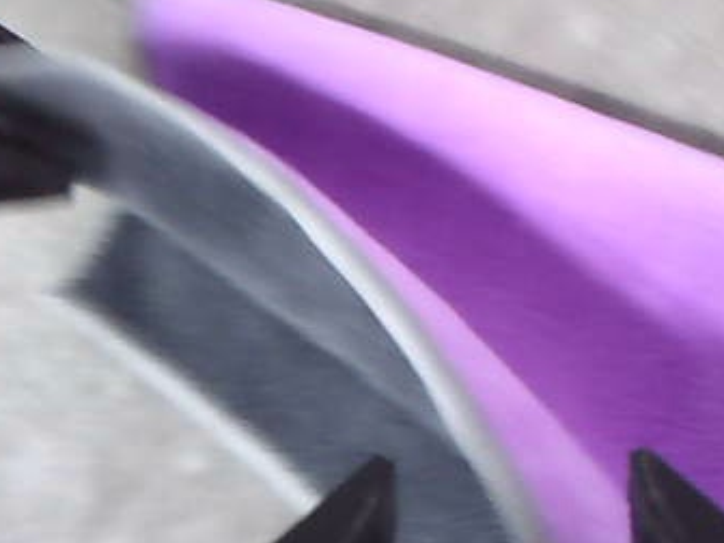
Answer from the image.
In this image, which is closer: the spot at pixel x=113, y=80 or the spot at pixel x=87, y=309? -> The spot at pixel x=113, y=80
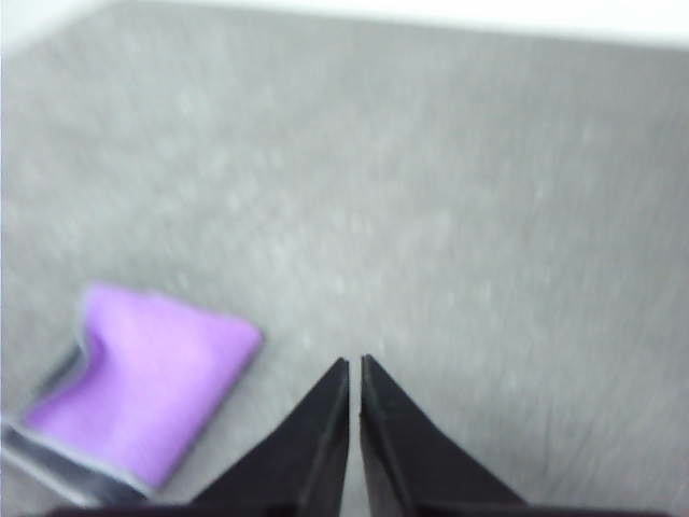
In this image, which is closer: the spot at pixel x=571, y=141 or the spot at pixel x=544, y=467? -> The spot at pixel x=544, y=467
